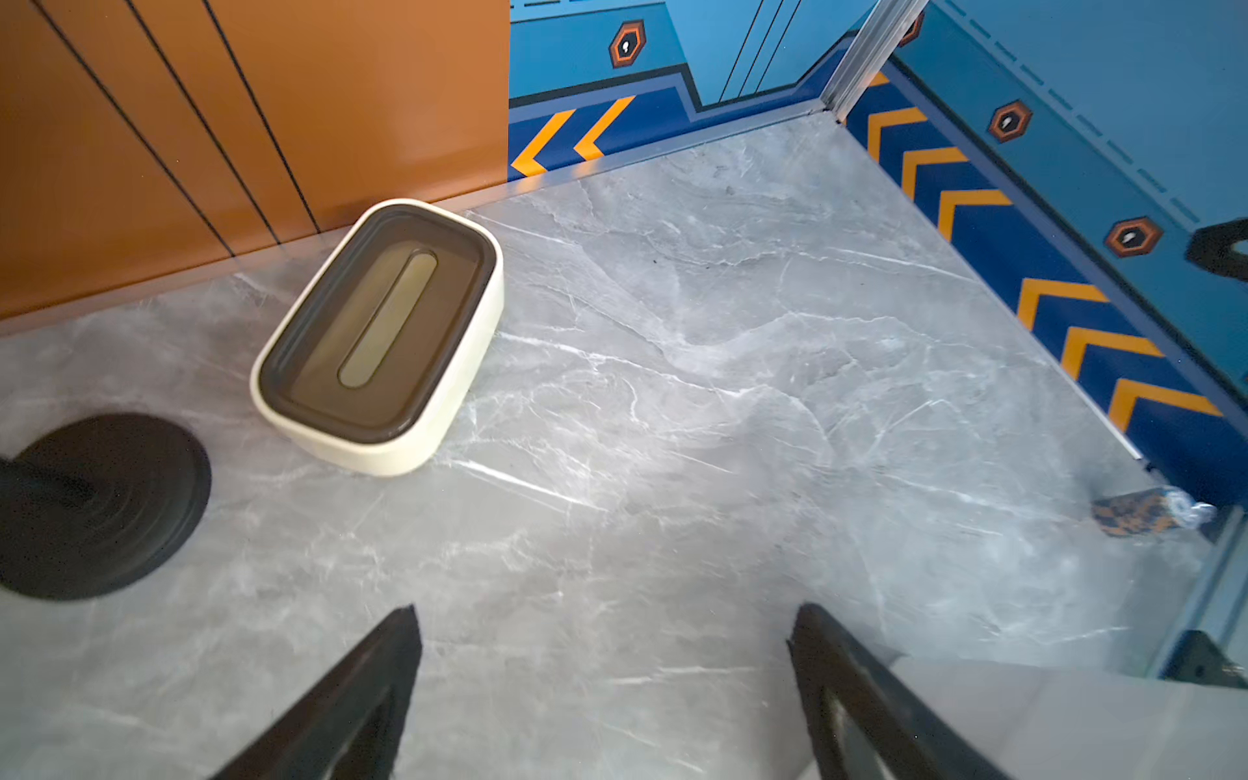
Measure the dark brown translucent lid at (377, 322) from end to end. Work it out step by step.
Actual span ≈ 18.3 cm
Edge pixels: (318, 429), (439, 214)
Span in the image = sqrt((439 - 318)^2 + (429 - 214)^2) = 247 px
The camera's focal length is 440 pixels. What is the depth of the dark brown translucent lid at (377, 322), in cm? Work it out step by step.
Distance = focal length * actual span / span in the image = 440 * 18.3 / 247 = 32.6 cm
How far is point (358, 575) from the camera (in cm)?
31.4
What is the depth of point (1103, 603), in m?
0.440
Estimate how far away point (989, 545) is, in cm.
43.9
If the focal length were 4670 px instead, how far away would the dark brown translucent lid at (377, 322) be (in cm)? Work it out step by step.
Distance = focal length * actual span / span in the image = 4670 * 18.3 / 247 = 346.0 cm
